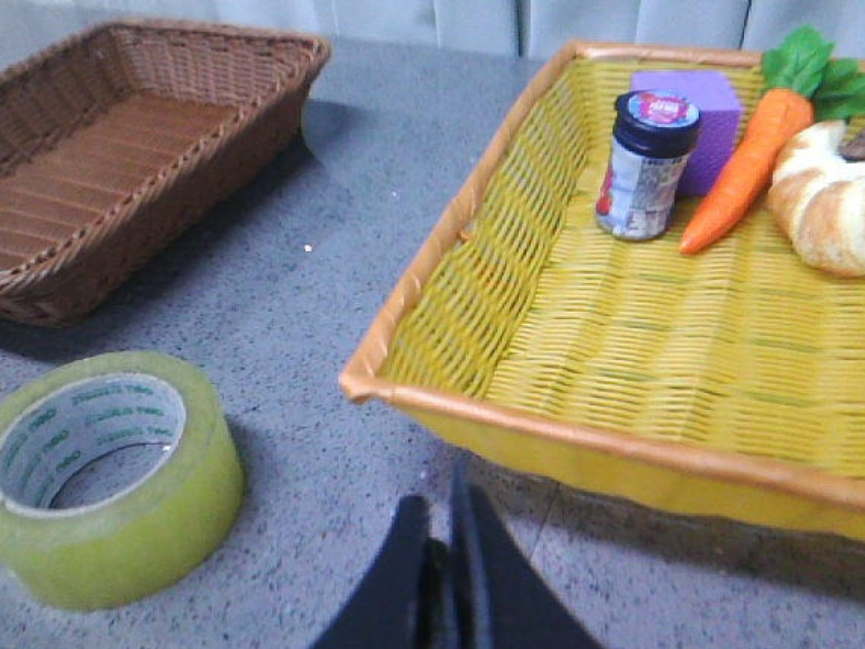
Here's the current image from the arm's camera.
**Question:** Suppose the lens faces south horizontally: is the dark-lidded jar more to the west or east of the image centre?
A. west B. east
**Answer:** A

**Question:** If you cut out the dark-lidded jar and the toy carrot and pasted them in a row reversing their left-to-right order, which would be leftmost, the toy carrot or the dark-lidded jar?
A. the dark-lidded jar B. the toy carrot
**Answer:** B

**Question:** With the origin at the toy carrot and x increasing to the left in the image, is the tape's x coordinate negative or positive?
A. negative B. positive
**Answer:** B

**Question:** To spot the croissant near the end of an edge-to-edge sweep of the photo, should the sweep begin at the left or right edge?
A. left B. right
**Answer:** A

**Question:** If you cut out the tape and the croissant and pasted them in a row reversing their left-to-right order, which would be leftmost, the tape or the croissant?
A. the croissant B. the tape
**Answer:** A

